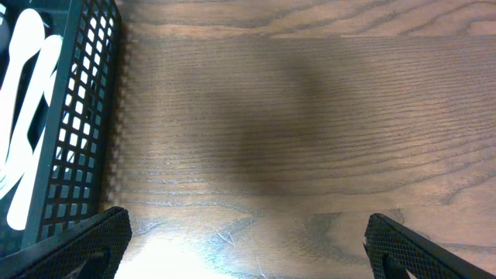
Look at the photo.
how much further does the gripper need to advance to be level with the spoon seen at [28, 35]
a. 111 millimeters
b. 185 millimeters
b.

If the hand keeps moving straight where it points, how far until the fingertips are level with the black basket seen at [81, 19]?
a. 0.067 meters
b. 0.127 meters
b.

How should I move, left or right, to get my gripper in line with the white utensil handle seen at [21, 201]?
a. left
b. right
a.

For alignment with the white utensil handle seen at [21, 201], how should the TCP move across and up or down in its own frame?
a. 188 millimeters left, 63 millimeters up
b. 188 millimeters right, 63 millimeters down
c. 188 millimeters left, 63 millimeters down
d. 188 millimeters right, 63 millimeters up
c.

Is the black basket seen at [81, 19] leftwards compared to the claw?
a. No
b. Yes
b.

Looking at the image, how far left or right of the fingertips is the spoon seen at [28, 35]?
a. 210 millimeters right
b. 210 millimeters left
b.

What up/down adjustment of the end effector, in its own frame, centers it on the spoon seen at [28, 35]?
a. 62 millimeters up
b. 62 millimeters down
a.

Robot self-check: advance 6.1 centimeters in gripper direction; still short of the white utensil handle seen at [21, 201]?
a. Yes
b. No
a.

